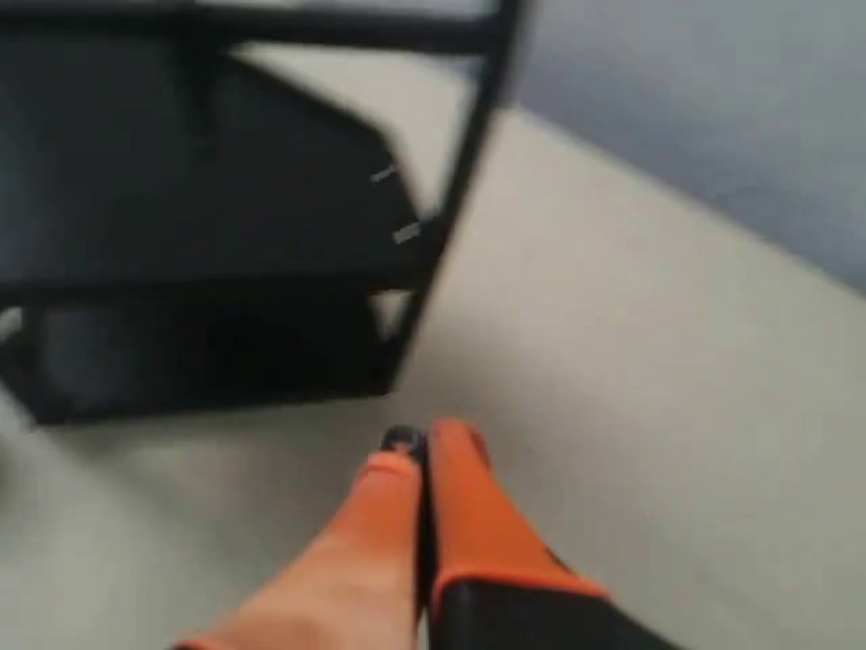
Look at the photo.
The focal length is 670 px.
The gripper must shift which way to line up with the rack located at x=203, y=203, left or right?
left
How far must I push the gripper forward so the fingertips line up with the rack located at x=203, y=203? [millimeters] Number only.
231
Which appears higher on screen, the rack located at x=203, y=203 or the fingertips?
the rack located at x=203, y=203
